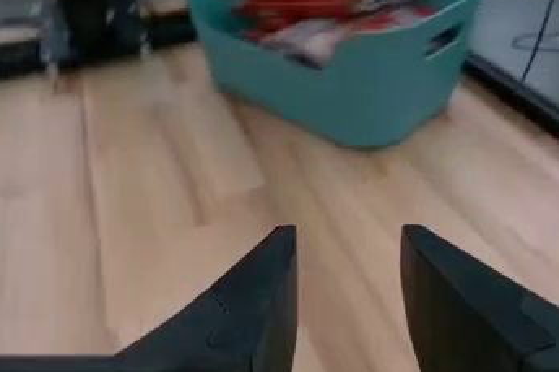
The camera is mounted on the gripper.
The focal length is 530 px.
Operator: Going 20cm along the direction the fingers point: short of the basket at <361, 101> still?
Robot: Yes.
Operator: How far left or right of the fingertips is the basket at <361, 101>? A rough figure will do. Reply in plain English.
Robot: To line the gripper up with the basket at <361, 101>, it needs to move 3cm right.
